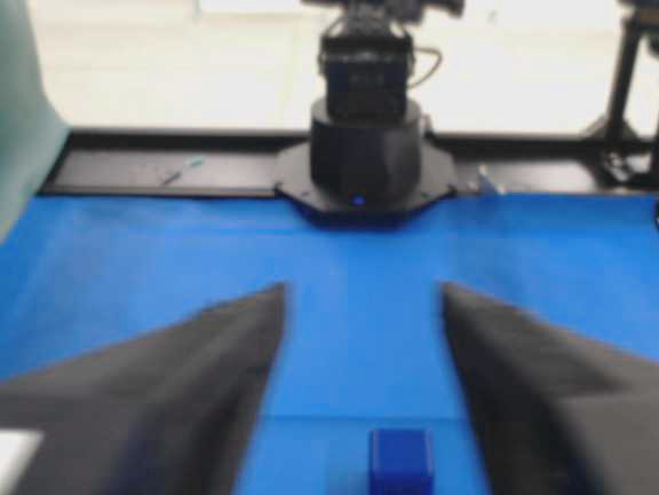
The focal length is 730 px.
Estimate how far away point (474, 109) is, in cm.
255.6
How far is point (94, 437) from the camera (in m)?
0.090
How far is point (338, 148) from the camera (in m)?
0.746
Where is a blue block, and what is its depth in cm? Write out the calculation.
Pixel: (401, 453)
Edge pixels: (370, 473), (433, 473)
Size in the image = 433 − 370 = 63 px
Actual size ≈ 3.8 cm
Distance = focal length × actual size ÷ size in the image = 730 × 3.8 ÷ 63 = 44.0 cm
